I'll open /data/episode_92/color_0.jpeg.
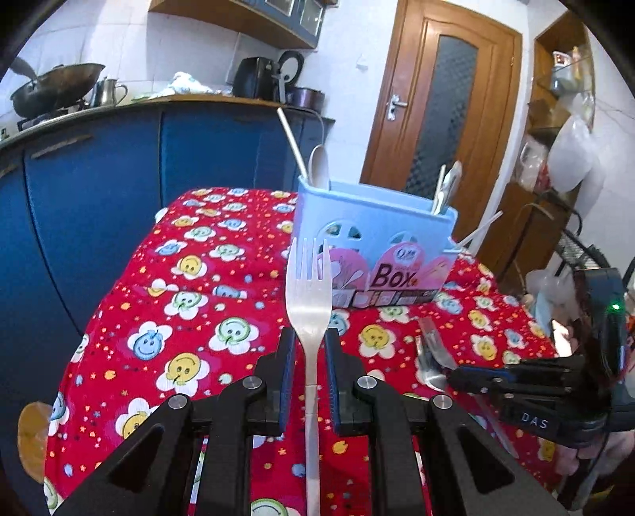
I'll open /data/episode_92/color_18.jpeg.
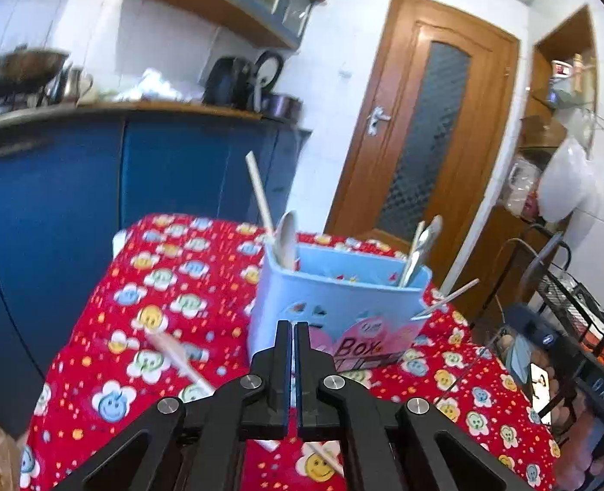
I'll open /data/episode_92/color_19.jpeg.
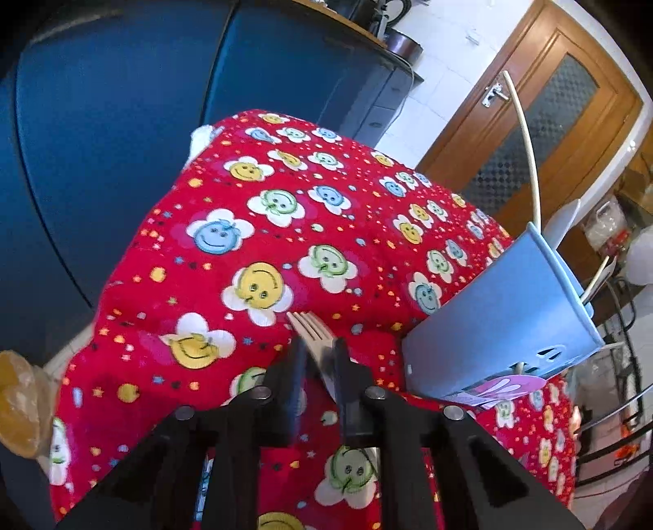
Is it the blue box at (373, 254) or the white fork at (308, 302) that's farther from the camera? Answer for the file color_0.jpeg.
the blue box
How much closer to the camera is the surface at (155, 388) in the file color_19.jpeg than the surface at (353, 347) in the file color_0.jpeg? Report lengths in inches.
4.4 in
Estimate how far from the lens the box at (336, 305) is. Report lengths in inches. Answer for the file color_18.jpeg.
8.5 in
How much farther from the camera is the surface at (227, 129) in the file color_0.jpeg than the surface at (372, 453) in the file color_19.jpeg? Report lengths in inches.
22.9 in
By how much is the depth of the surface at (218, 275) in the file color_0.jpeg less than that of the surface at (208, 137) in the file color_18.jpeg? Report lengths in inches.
20.8 in
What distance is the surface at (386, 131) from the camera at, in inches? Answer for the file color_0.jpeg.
50.8 in
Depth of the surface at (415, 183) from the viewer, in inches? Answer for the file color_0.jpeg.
54.6 in
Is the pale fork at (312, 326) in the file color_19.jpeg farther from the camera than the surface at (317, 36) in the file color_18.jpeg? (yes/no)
no
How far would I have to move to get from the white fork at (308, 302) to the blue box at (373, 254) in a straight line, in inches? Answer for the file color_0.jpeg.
4.1 in
